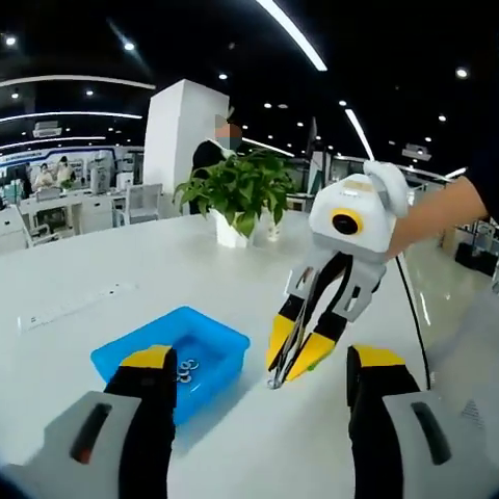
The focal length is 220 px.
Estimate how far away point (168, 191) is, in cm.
295.2
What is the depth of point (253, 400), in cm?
21.6
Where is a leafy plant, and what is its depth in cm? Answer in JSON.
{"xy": [242, 184], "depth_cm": 61.5}
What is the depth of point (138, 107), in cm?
329.6
